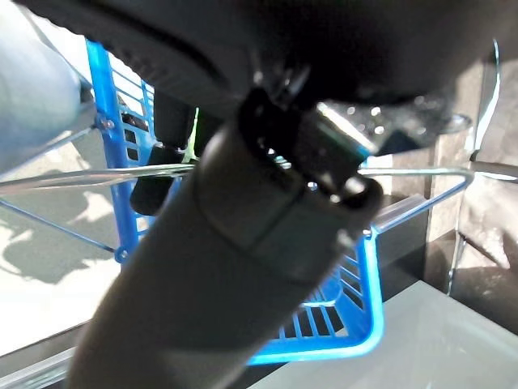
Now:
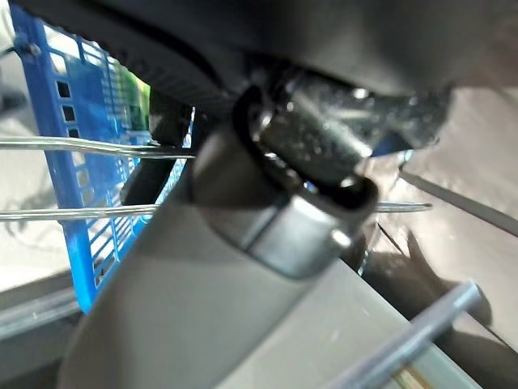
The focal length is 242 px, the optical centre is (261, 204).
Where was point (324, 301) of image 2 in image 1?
[414, 332]
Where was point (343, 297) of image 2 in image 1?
[438, 325]
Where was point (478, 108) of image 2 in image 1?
out of view
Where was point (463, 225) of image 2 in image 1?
out of view
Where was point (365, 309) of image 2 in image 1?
[472, 337]
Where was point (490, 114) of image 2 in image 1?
out of view
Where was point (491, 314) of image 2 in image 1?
out of view
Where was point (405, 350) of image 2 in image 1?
out of view
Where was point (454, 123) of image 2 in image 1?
out of view
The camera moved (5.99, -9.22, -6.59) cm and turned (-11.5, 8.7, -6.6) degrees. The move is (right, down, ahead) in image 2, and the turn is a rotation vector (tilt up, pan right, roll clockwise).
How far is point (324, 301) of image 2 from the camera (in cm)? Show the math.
Match in image 1: (414, 332)
Lens distortion: small
Corrected for the turn = (414, 332) rotated by (11.5, -8.7, 6.6) degrees = (347, 281)
Disparity in x = 347 - 324 = 23 px
Pixels from centre = 347 - 261 = 86 px
Depth = (focal length × move right - pixels from centre × move ahead) / disparity = (242 × 5.99 - 86 × (-6.59)) / 23 = (1449.58 - (-566.74)) / 23 = 2016.32 / 23 = 87.7 cm
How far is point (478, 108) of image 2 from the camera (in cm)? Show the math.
Match in image 1: out of view, so can't triangulate
Depth ≈ 68.3 cm
